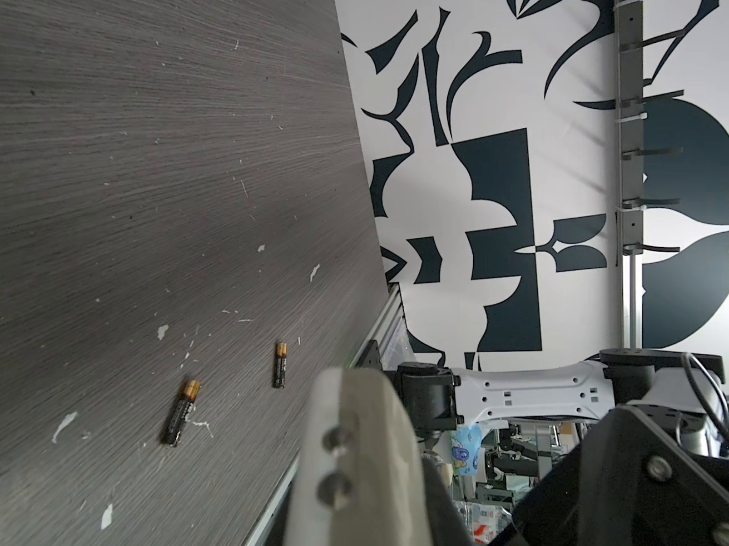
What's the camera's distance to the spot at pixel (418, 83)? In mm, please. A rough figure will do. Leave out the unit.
693
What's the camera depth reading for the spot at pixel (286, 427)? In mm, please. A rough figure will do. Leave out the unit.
397
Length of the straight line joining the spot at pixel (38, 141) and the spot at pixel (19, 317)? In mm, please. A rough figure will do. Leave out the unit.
89
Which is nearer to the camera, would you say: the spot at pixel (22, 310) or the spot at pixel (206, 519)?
spot at pixel (22, 310)
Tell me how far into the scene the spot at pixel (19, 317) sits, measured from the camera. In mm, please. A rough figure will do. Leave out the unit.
188
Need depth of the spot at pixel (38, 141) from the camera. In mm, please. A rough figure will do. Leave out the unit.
202
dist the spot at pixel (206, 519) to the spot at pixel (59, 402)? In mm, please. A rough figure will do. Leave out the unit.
148
